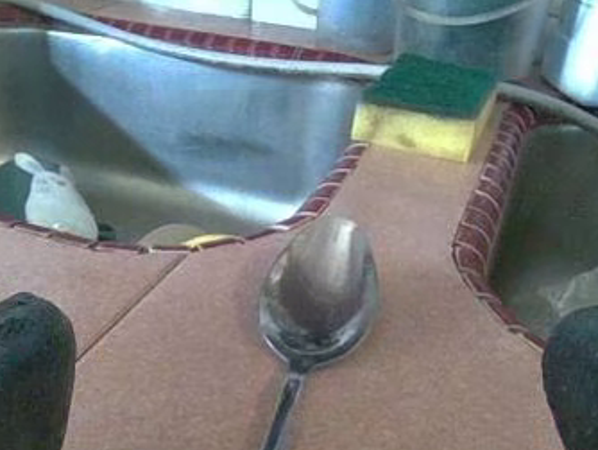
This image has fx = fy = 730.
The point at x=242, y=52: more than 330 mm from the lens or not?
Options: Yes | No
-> Yes
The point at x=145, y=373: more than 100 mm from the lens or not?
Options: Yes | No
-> Yes
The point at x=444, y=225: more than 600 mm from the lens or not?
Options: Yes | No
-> No
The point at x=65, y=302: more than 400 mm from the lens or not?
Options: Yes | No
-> No
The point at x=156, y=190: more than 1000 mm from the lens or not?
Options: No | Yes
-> No
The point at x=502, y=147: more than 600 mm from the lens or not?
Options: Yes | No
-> No
